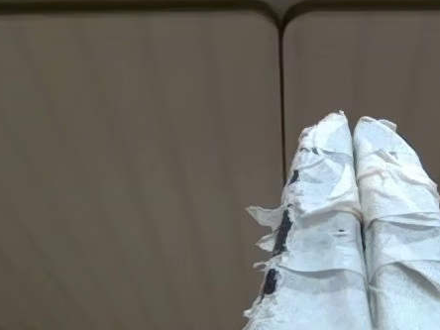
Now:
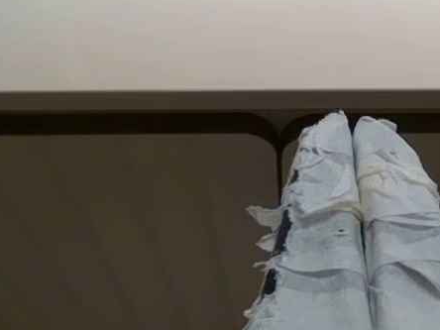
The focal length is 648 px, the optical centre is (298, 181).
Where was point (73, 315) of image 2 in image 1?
[94, 220]
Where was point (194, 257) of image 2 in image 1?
[206, 150]
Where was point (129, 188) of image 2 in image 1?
[152, 74]
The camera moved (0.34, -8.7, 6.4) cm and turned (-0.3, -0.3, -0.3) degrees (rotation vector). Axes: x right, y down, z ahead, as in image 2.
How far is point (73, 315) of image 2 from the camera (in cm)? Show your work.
In image 1: (94, 220)
Lens distortion: small
With the camera's turn undone = (94, 220) rotated by (0.3, 0.3, 0.3) degrees = (98, 215)
Disparity in y = 215 - 315 = -100 px
Pixels from centre = 215 - 181 = 34 px
Depth = (focal length × move down - pixels from centre × move ahead) / disparity = (648 × (-8.7) - 34 × 6.4) / (-100) = (-5637.6 - 217.6) / (-100) = -5855.2 / (-100) = 58.6 cm
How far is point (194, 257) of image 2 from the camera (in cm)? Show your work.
In image 1: (206, 150)
Lens distortion: small
With the camera's turn undone = (206, 150) rotated by (0.3, 0.3, 0.3) degrees = (210, 146)
Disparity in y = 146 - 257 = -111 px
Pixels from centre = 146 - 181 = -35 px
Depth = (focal length × move down - pixels from centre × move ahead) / disparity = (648 × (-8.7) - (-35) × 6.4) / (-111) = (-5637.6 - (-224)) / (-111) = -5413.6 / (-111) = 48.8 cm
